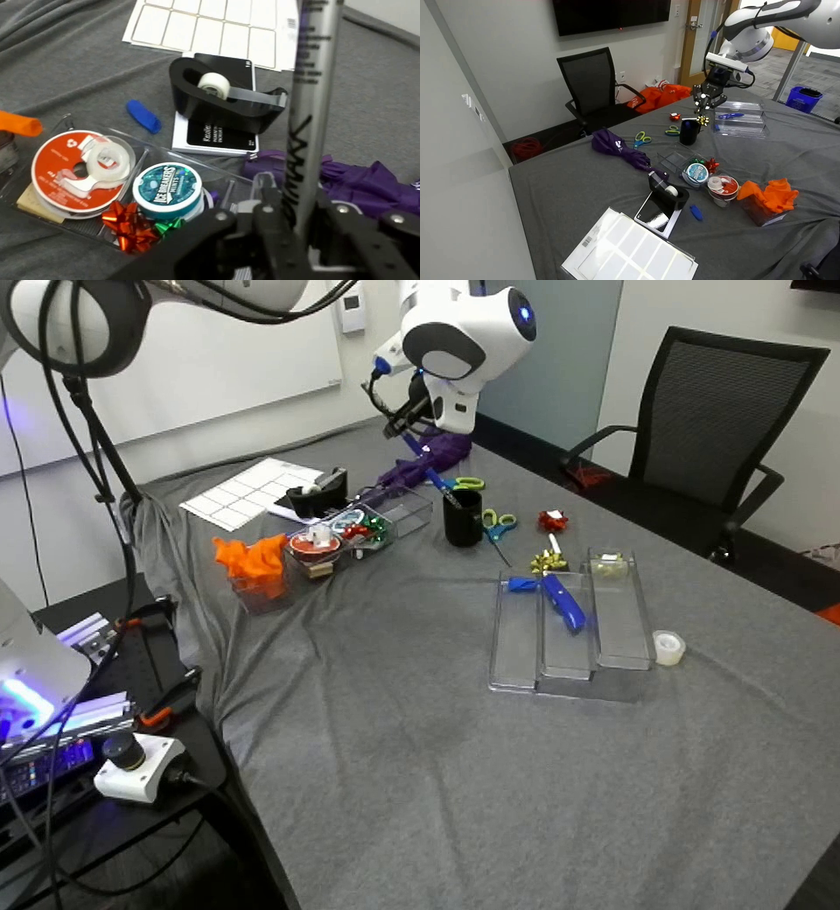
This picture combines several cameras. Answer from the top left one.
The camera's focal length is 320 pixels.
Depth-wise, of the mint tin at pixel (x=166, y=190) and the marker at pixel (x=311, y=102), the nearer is the marker.
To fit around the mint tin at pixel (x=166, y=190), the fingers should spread 7.6 cm.
